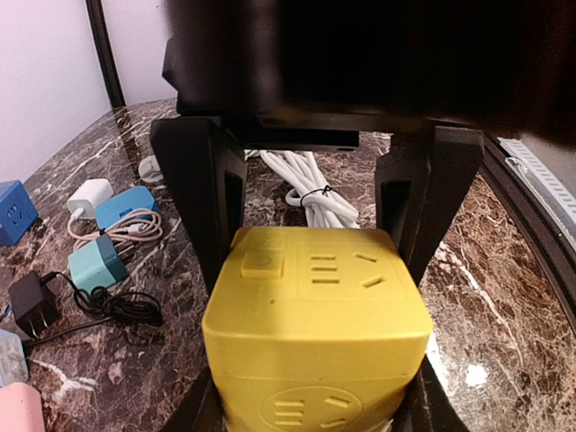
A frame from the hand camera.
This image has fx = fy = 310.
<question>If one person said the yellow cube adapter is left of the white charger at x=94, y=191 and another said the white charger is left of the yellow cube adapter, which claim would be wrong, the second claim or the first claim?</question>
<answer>the first claim</answer>
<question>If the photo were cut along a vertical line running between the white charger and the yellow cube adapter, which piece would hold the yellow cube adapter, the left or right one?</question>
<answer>right</answer>
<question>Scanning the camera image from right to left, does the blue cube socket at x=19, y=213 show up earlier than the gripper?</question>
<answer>no</answer>
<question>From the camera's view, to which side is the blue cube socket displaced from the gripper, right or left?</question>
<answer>left</answer>
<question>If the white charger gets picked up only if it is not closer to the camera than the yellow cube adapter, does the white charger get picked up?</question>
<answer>yes</answer>
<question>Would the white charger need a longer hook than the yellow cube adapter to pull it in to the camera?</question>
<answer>yes</answer>
